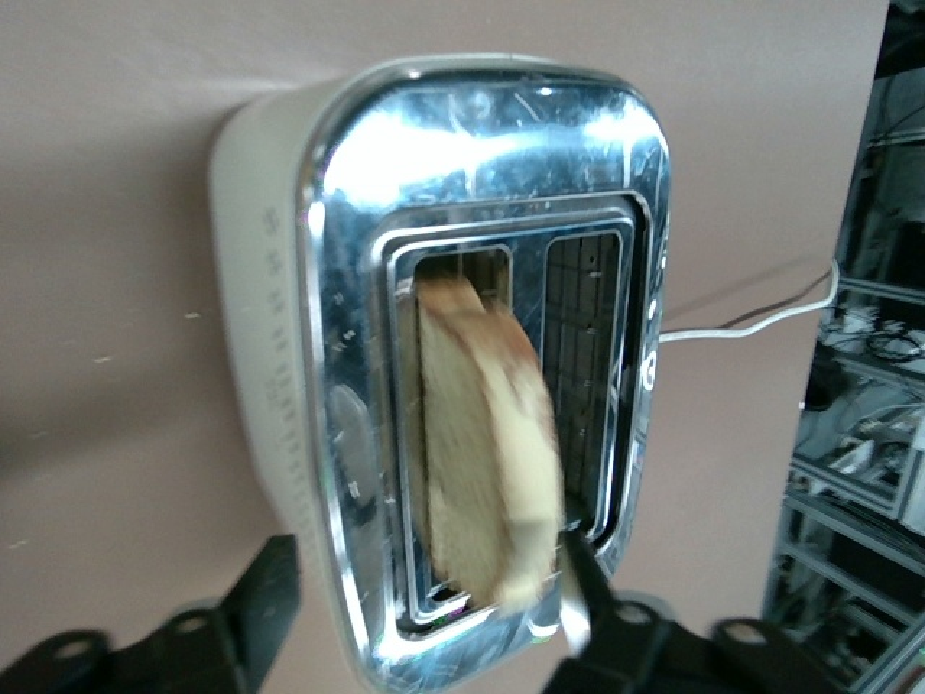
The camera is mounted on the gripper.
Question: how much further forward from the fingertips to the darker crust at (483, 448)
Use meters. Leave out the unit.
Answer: 0.006

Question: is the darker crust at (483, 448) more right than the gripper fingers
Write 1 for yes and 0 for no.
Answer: 1

